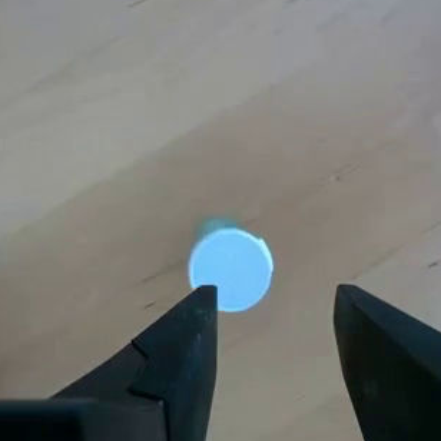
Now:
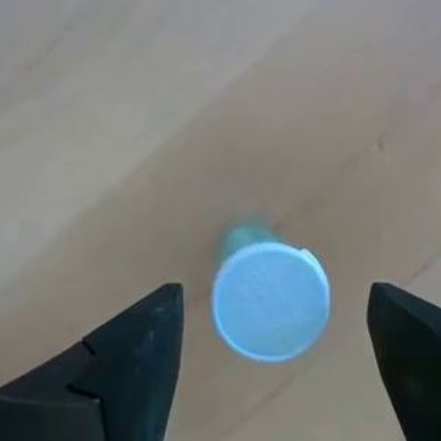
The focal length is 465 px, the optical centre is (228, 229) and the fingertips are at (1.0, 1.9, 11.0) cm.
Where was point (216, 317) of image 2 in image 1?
[191, 279]
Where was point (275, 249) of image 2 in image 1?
[240, 234]
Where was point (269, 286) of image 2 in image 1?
[231, 260]
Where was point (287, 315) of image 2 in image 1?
[239, 282]
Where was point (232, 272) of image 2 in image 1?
[205, 247]
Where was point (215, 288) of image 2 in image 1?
[191, 259]
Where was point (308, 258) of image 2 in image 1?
[262, 245]
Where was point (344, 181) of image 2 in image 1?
[304, 197]
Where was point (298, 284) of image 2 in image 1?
[252, 262]
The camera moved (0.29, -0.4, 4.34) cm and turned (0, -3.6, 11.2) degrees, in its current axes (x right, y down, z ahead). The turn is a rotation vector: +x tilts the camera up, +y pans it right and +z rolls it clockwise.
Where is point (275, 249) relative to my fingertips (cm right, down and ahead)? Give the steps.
Same point in image 1: (240, 234)
Lens distortion: small
Without the rotation = (240, 234) rotated by (0, 3.6, -11.2) degrees = (270, 229)
Parallax in y = 229 - 249 = -20 px
Pixels from centre = 229 - 229 = 0 px
Depth = (focal length * move down - pixels from centre * move ahead) / parallax = (465 * (-0.4) - 0 * 4.34) / (-20) = (-186 - 0) / (-20) = -186 / (-20) = 9.3 cm
Right of the camera = (x - centre x) * depth / focal length = (275 - 228) * 9.3 / 465 = 0.9 cm
Down from the camera = (y - centre y) * depth / focal length = (249 - 229) * 9.3 / 465 = 0.4 cm
Offset = (right, down, depth) - fingertips = (0.9, 0.4, 9.3) - (1.0, 1.9, 11.0) = (-0.1, -1.5, -1.7) cm
Would the fingertips close on that exact spot? no
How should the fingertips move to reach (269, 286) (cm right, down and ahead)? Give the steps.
Same point in image 1: (231, 260)
Lens distortion: small
Without the rotation = (231, 260) rotated by (0, 3.6, -11.2) degrees = (266, 256)
Parallax in y = 256 - 286 = -30 px
Pixels from centre = 256 - 229 = 27 px
Depth = (focal length * move down - pixels from centre * move ahead) / parallax = (465 * (-0.4) - 27 * 4.34) / (-30) = (-186 - 117.18) / (-30) = -303.18 / (-30) = 10.1 cm
Right of the camera = (x - centre x) * depth / focal length = (269 - 228) * 10.1 / 465 = 0.9 cm
Down from the camera = (y - centre y) * depth / focal length = (286 - 229) * 10.1 / 465 = 1.2 cm
Offset = (right, down, depth) - fingertips = (0.9, 1.2, 10.1) - (1.0, 1.9, 11.0) = (-0.1, -0.7, -0.9) cm
Would the fingertips close on that exact spot? yes
